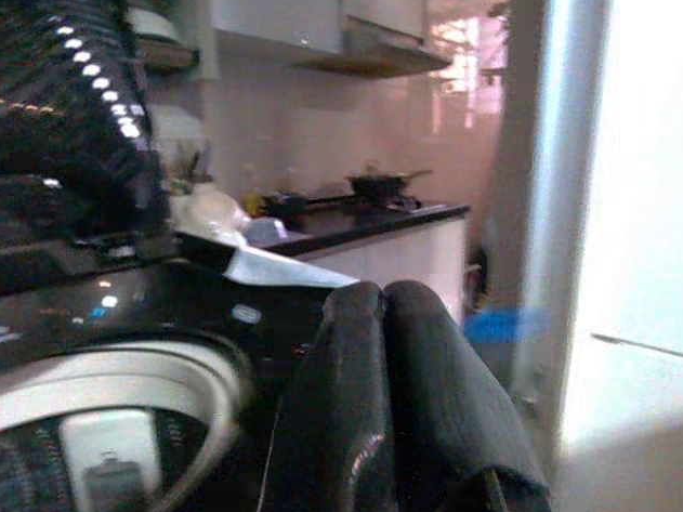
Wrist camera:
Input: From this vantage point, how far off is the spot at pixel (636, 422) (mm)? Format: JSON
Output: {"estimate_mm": 327}
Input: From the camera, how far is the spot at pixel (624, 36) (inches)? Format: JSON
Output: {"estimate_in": 11.2}
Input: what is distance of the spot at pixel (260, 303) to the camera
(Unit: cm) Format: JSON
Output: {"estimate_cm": 42.8}
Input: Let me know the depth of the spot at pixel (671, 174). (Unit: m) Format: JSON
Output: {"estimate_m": 0.287}
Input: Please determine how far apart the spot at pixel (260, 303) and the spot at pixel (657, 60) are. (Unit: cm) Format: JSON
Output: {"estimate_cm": 36.6}
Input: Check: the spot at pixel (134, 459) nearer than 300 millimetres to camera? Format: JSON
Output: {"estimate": false}
